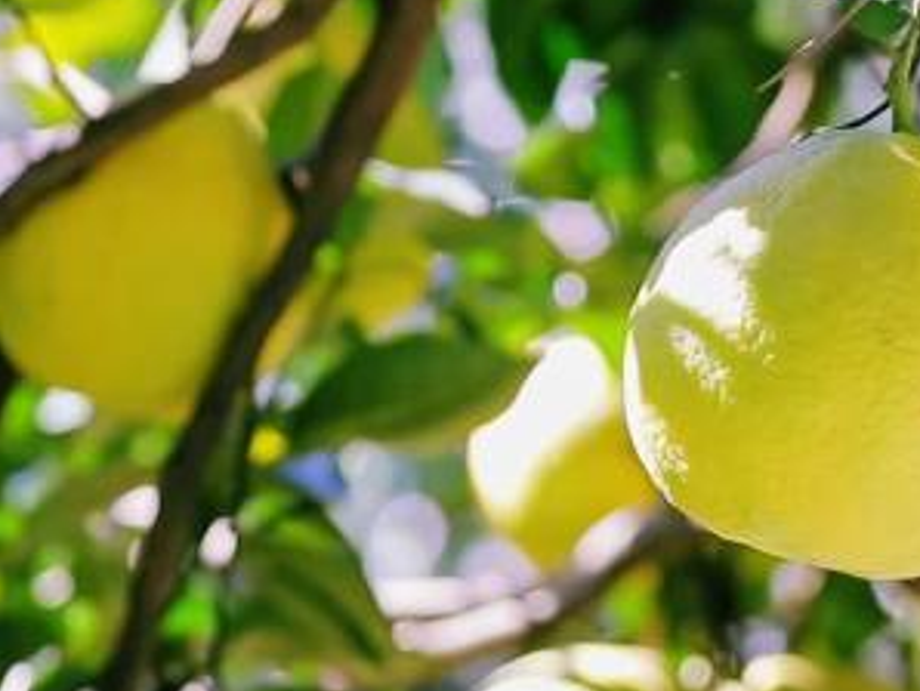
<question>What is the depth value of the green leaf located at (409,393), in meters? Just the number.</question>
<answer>1.84</answer>
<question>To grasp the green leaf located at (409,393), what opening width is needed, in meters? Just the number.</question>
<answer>0.05</answer>
